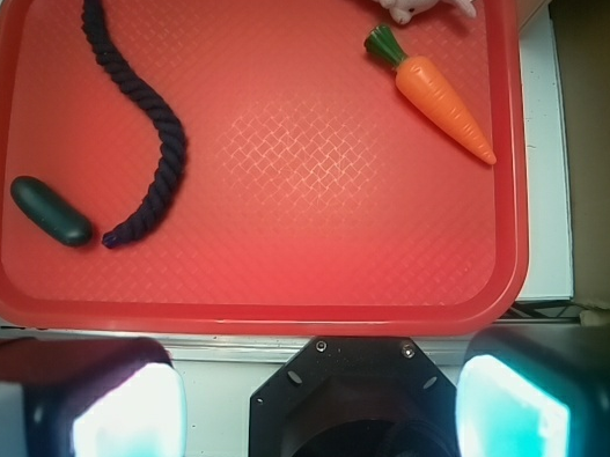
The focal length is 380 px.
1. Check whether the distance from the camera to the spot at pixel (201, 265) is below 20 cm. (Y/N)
N
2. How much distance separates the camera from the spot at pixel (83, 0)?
29.1 cm or so.
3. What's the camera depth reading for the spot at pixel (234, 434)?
Depth: 27.8 cm.
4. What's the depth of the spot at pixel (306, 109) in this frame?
About 28.7 cm from the camera.
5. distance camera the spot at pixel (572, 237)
I'd estimate 27.6 cm.
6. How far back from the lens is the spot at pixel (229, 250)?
That's 28.4 cm.
